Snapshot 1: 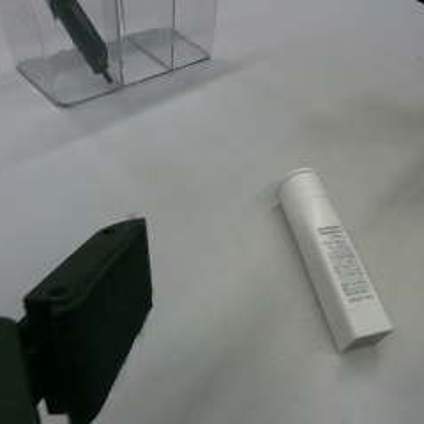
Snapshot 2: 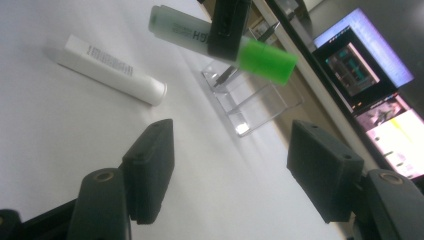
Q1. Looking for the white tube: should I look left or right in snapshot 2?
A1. left

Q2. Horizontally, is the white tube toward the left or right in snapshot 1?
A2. right

